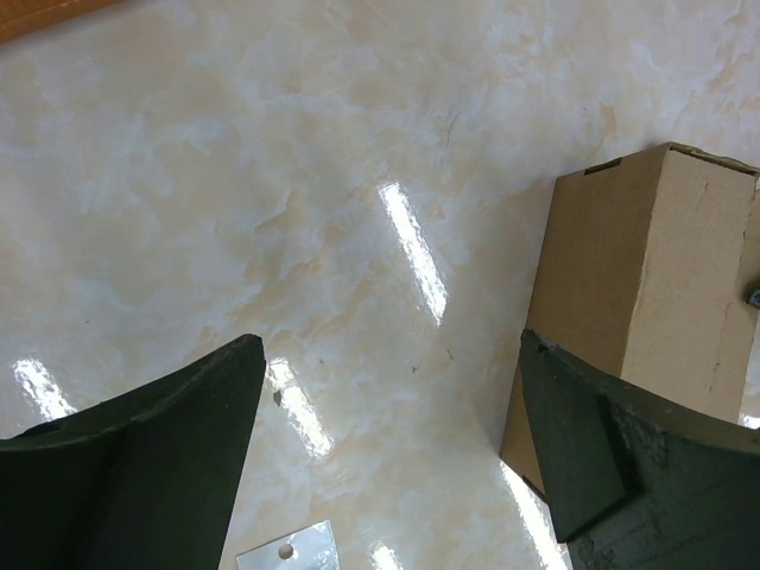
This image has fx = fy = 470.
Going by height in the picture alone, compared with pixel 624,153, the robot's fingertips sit lower.
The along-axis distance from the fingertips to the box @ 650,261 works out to 6.5 cm.
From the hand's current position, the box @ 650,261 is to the right.
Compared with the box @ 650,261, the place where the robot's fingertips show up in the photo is lower.
